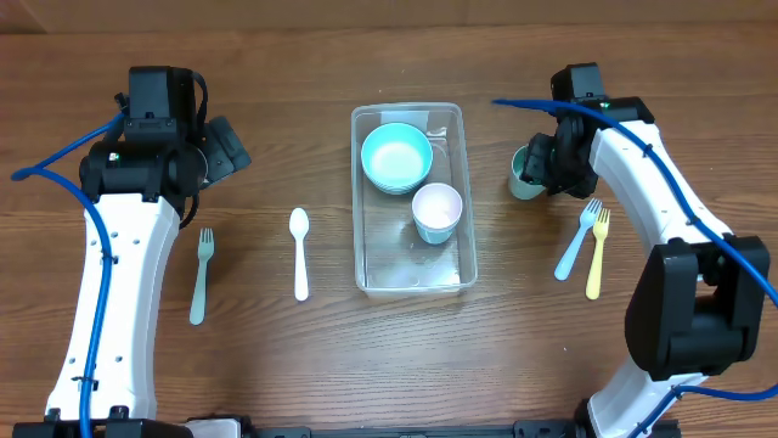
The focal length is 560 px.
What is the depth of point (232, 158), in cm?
68.0
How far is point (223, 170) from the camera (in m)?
0.660
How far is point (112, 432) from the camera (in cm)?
37.9
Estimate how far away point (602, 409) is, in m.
0.659
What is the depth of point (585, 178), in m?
0.793
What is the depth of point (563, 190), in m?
0.806
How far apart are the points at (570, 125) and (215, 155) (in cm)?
41.3
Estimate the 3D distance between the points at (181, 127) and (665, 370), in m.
0.508
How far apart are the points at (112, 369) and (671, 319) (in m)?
0.445
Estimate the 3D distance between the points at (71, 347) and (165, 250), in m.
0.106
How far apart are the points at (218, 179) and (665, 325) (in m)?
0.496
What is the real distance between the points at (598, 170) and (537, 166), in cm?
18.6
